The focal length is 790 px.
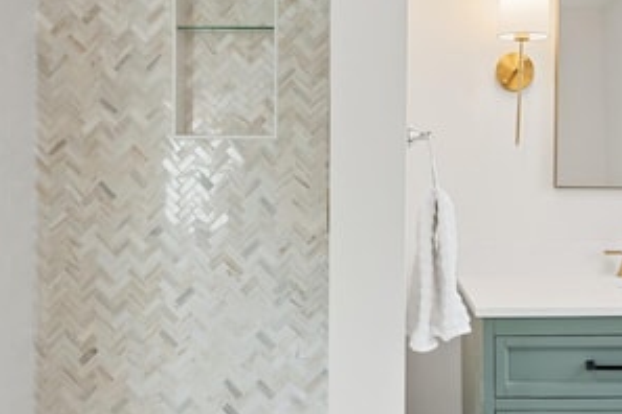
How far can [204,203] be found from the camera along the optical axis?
2.41 meters

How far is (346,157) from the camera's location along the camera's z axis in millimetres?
1451

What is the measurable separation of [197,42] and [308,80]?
35cm

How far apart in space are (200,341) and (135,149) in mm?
607

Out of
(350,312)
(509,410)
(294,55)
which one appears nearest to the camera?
(350,312)

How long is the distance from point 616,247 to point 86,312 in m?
1.67

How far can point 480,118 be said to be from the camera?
2525mm

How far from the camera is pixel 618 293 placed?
6.91 feet

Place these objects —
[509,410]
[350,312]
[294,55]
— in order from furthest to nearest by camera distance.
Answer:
[294,55] → [509,410] → [350,312]

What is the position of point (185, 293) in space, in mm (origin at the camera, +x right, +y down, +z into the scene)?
(-371, 260, 2421)

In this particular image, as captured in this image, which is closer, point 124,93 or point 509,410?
point 509,410

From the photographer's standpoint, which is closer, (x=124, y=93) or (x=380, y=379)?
(x=380, y=379)

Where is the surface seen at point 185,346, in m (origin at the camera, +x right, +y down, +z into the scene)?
(-0.37, 0.42, 2.42)

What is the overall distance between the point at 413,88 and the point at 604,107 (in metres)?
0.61

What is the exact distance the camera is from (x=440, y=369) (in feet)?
8.41

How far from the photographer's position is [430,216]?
1.88 metres

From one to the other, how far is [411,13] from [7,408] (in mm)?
1678

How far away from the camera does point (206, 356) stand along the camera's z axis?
242 cm

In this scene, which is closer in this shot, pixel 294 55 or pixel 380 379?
pixel 380 379

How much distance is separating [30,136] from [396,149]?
4.52ft

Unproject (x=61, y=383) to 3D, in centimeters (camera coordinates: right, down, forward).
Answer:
(-74, 53, 246)

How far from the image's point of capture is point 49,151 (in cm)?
245

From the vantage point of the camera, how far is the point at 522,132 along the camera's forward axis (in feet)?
8.25
